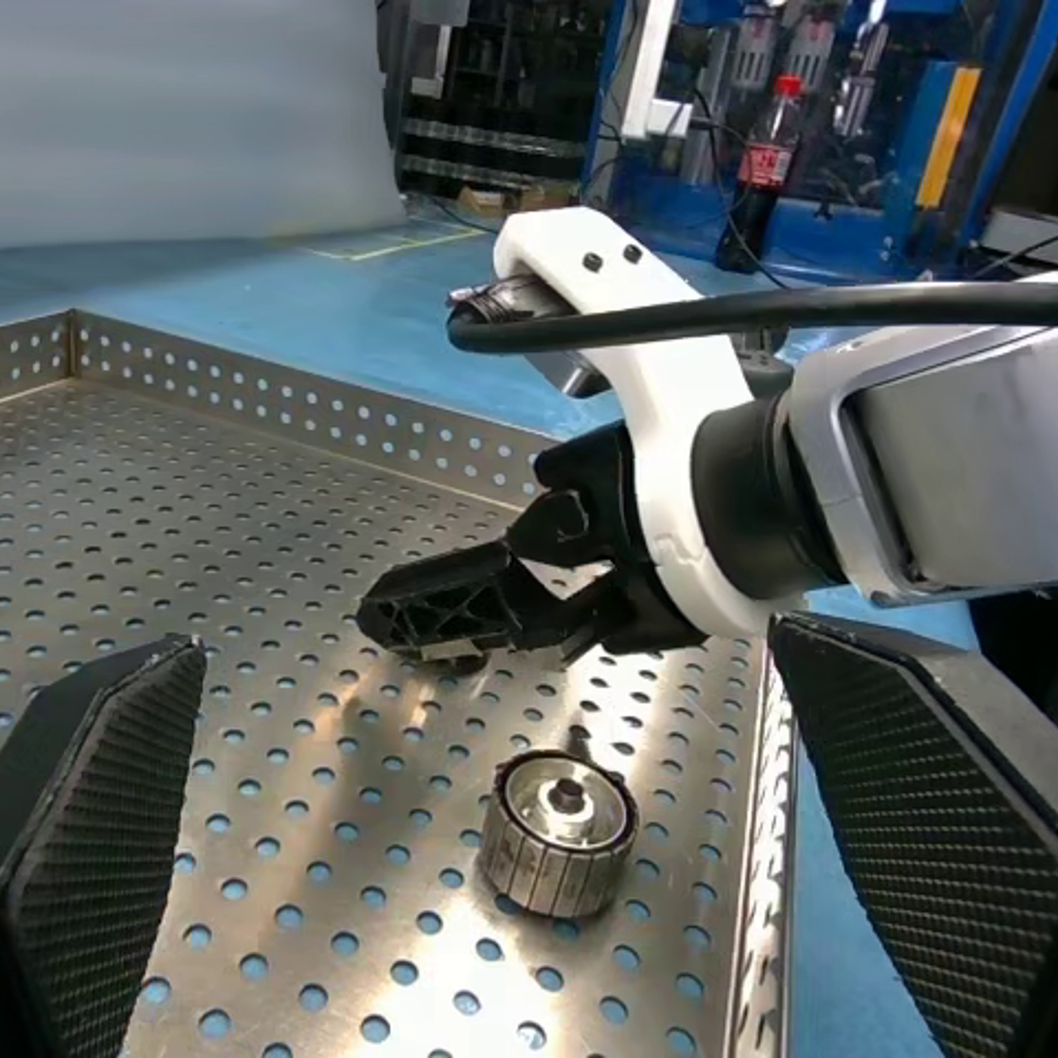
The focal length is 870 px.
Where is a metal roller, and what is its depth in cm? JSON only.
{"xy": [563, 825], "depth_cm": 20.6}
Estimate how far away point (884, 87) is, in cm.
107.5
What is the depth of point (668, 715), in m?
0.285
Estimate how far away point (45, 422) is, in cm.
41.7
